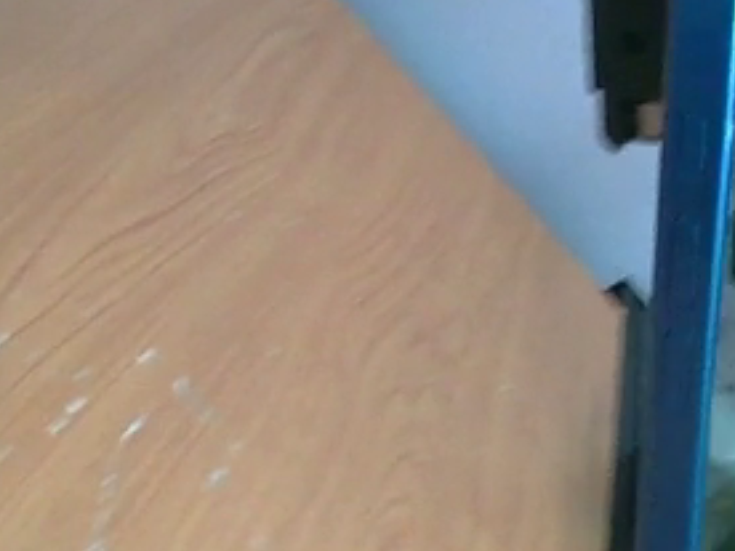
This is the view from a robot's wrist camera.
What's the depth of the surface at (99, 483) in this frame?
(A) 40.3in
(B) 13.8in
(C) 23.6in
B
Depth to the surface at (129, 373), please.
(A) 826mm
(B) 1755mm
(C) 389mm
C
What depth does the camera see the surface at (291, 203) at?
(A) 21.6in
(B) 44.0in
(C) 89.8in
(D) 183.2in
A
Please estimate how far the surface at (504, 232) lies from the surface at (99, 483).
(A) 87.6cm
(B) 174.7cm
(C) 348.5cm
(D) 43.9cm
D
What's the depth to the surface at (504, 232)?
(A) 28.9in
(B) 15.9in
A
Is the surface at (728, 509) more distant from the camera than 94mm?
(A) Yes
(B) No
A
